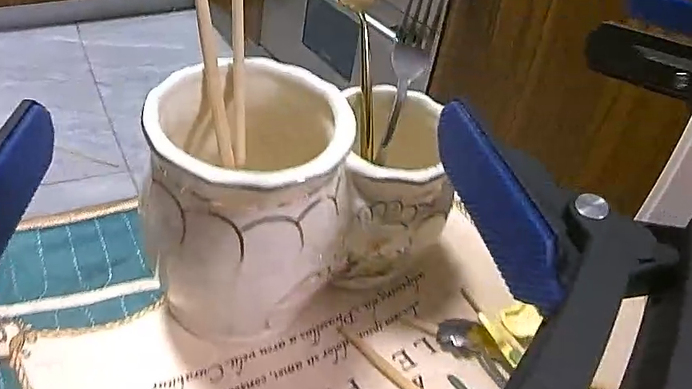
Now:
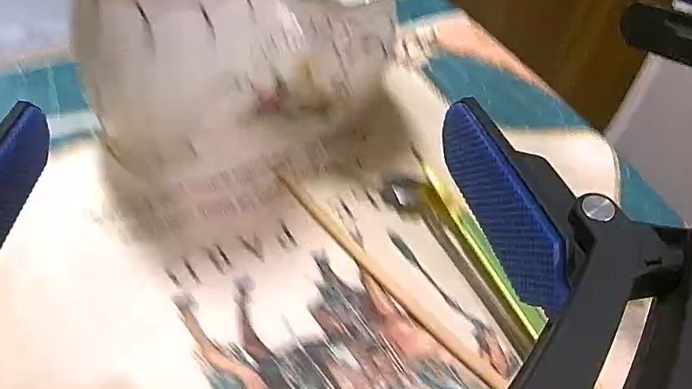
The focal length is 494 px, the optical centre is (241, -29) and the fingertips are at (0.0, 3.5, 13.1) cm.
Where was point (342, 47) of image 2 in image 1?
[409, 219]
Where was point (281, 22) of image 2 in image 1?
[354, 205]
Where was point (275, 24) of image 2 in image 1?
[350, 209]
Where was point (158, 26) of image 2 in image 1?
[248, 235]
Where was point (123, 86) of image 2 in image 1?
[202, 273]
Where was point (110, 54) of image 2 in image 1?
[191, 249]
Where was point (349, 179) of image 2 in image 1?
[407, 330]
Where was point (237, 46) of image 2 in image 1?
[321, 244]
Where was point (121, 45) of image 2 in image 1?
[205, 244]
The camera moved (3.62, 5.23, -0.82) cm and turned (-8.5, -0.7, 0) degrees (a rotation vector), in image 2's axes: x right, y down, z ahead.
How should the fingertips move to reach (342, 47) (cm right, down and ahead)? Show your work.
In image 1: (409, 219)
Lens distortion: too large to triangulate
Depth ≈ 22.9 cm
Right of the camera = (x − centre x) × depth ÷ focal length = (342 − 241) × 22.9 ÷ 494 = 4.7 cm
Down from the camera = (y − centre y) × depth ÷ focal length = (47 − (-29)) × 22.9 ÷ 494 = 3.5 cm
Offset = (right, down, depth) − fingertips = (4.7, 3.5, 22.9) − (0.0, 3.5, 13.1) = (4.7, 0.0, 9.8) cm
Between the fingers? no
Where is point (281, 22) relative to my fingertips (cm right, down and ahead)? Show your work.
In image 1: (354, 205)
Lens distortion: too large to triangulate
Depth ≈ 22.3 cm
Right of the camera = (x − centre x) × depth ÷ focal length = (281 − 241) × 22.3 ÷ 494 = 1.8 cm
Down from the camera = (y − centre y) × depth ÷ focal length = (22 − (-29)) × 22.3 ÷ 494 = 2.3 cm
Offset = (right, down, depth) − fingertips = (1.8, 2.3, 22.3) − (0.0, 3.5, 13.1) = (1.8, -1.2, 9.2) cm
Between the fingers? no
